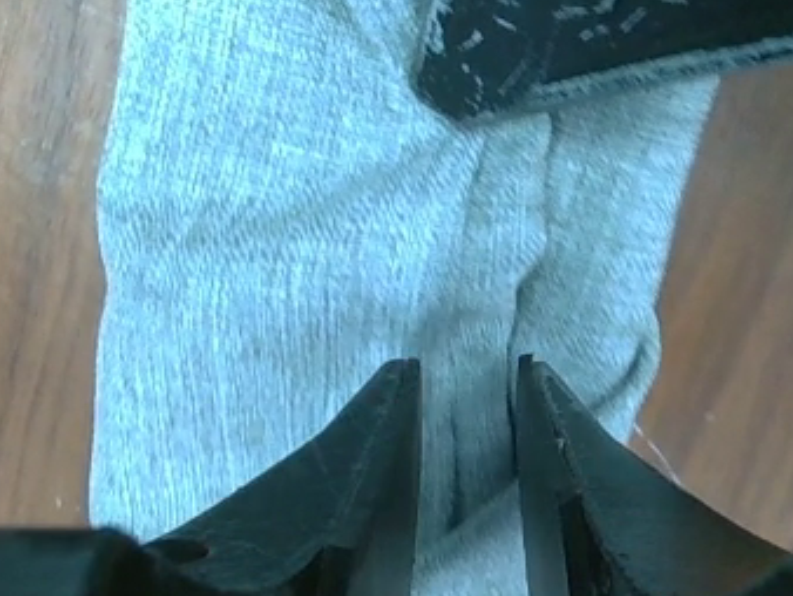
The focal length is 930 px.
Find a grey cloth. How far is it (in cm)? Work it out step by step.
Position in the image: (306, 231)
Edges: (100, 201), (660, 265)
Span in the image = sqrt((660 - 100)^2 + (265 - 201)^2) = 564 px
Physical span: about 9.0 cm
Distance = focal length * physical span / span in the image = 930 * 9.0 / 564 = 14.8 cm
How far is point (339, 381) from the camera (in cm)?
15.1
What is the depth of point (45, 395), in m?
0.17
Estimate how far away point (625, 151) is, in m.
0.15
